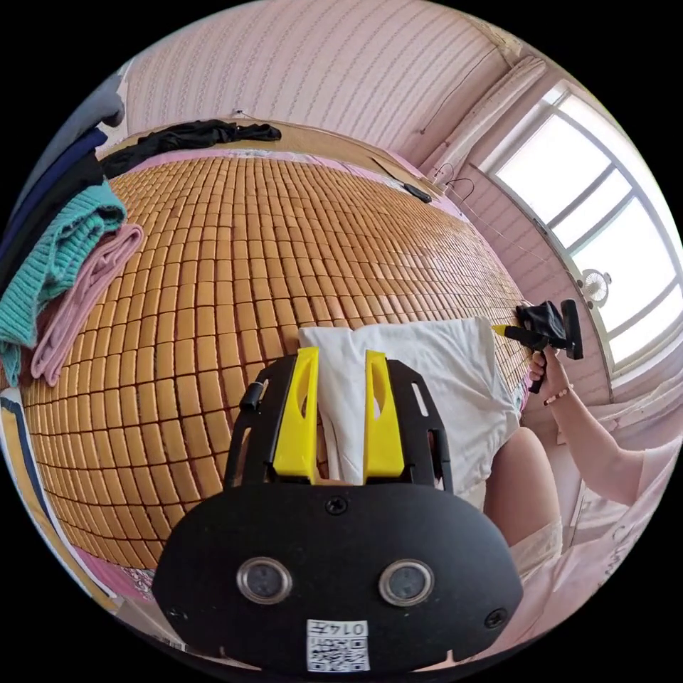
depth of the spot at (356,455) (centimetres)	21.9
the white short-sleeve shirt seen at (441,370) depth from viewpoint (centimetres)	33.4
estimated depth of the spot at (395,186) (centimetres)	74.9
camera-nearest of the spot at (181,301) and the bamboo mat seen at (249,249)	spot at (181,301)
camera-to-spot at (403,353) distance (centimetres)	31.2
